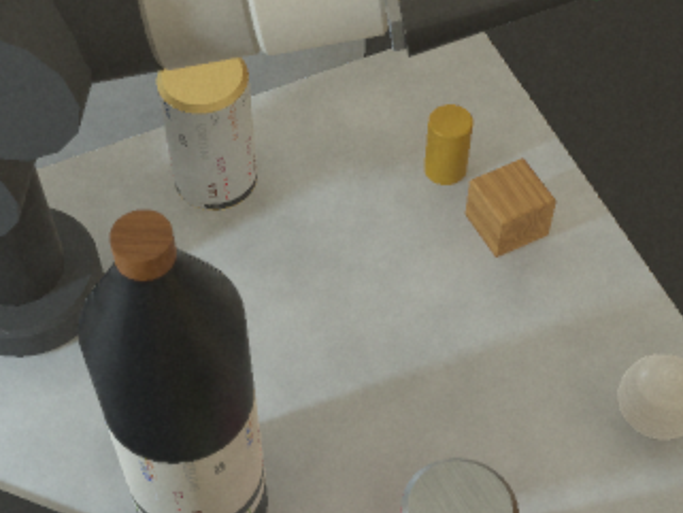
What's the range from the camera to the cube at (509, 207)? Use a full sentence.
In this image, the depth of the cube at (509, 207) is roughly 91.6 centimeters.

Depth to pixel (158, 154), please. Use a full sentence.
Relative to the camera, pixel (158, 154) sits at a depth of 100.4 centimeters.

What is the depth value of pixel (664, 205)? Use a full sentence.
Looking through the camera, pixel (664, 205) is about 188.9 centimeters away.

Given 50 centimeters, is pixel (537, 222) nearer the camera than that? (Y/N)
N

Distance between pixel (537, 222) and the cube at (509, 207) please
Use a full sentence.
The 3D distance between pixel (537, 222) and the cube at (509, 207) comes to 2.9 centimeters.

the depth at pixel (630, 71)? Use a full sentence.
Pixel (630, 71) sits 204.0 centimeters from the camera.

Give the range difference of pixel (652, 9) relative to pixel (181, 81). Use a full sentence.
The camera's distance to pixel (652, 9) is greater than its distance to pixel (181, 81) by 123.2 centimeters.

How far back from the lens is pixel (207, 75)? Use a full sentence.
The distance between the lens and pixel (207, 75) is 88.7 centimeters.

